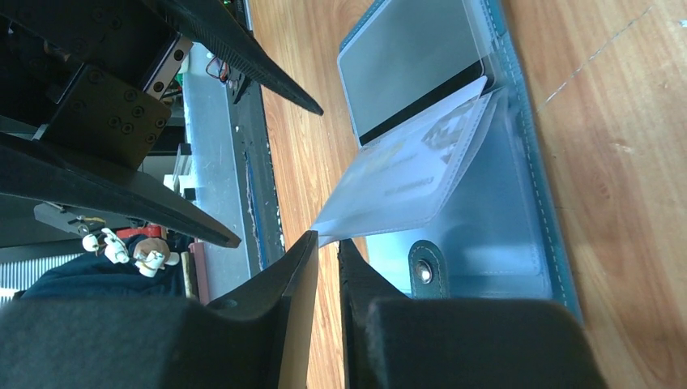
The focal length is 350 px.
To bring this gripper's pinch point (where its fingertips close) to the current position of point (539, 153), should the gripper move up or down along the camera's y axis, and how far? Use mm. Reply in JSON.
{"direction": "up", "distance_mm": 32}

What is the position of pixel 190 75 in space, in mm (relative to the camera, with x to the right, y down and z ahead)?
(-329, -257, 763)

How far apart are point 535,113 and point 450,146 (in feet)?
0.11

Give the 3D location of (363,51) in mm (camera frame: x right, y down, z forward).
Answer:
(12, -75, 186)

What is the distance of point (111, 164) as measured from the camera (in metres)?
0.16

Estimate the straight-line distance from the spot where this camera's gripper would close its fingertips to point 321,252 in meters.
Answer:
0.12

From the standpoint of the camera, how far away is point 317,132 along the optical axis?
0.836ft

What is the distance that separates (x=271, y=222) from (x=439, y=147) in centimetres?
26.5

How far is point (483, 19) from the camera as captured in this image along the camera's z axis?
0.399ft

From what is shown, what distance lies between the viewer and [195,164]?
2.530 ft

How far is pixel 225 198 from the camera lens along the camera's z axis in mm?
520

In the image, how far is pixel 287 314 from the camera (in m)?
0.07

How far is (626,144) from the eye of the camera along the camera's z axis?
9.5cm

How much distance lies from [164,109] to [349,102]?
0.10m

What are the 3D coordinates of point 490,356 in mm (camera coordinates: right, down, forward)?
(13, 14, 30)

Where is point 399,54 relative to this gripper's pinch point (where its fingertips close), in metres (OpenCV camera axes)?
(0.033, -0.083, 0.010)

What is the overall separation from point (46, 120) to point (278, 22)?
213mm

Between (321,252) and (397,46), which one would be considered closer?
(397,46)

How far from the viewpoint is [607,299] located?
101 mm

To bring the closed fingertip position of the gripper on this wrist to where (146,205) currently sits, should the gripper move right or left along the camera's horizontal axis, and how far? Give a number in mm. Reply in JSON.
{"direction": "left", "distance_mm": 74}

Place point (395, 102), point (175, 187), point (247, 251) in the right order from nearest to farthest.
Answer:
point (395, 102) < point (247, 251) < point (175, 187)

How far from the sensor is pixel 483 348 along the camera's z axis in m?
0.03

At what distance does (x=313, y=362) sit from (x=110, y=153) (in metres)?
0.22

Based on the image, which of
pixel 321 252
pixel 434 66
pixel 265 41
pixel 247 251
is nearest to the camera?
pixel 434 66

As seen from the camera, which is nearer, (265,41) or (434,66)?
(434,66)

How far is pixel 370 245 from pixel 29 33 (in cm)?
18.2

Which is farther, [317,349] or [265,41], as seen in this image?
[265,41]
